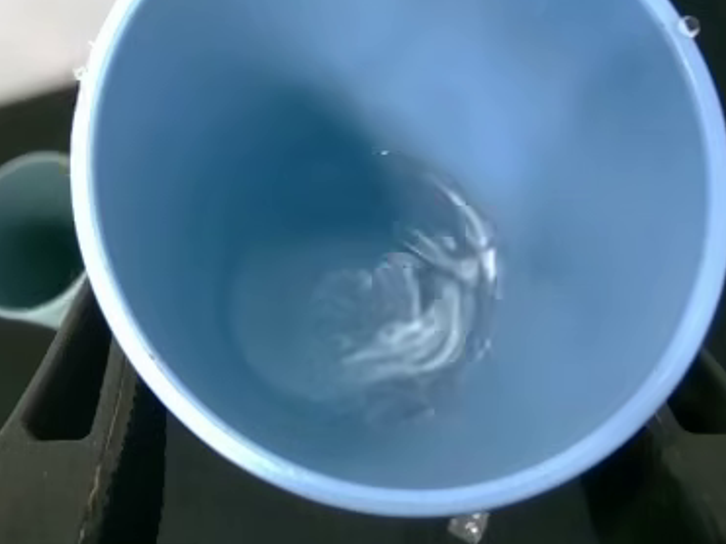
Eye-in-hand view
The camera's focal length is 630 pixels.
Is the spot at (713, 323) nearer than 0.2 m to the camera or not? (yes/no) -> no
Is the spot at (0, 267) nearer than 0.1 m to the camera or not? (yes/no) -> no
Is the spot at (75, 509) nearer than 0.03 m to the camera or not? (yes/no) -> no
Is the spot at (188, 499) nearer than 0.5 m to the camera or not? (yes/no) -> yes
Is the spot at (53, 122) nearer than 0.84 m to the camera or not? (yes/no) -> yes
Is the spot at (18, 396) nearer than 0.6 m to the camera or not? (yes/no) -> yes
